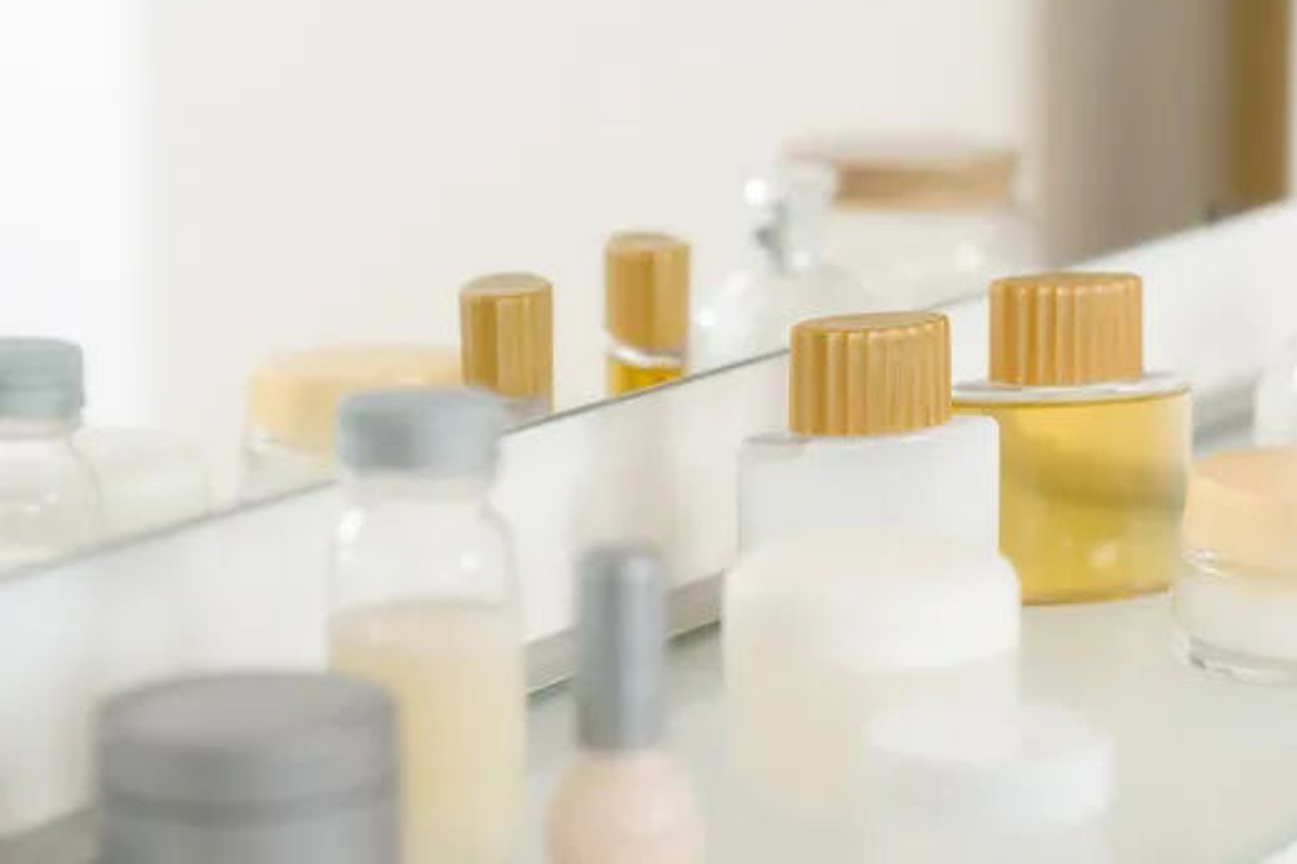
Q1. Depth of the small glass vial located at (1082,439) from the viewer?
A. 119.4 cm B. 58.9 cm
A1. A

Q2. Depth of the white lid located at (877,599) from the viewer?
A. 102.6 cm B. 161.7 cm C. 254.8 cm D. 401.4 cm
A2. A

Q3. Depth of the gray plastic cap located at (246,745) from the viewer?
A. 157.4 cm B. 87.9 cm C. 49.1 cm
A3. B

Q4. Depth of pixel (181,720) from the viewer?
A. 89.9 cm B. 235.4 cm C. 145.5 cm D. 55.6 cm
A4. A

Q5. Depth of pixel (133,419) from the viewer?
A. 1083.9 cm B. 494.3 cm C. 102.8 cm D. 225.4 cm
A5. C

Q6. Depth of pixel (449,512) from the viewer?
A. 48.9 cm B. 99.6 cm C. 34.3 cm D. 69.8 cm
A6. B

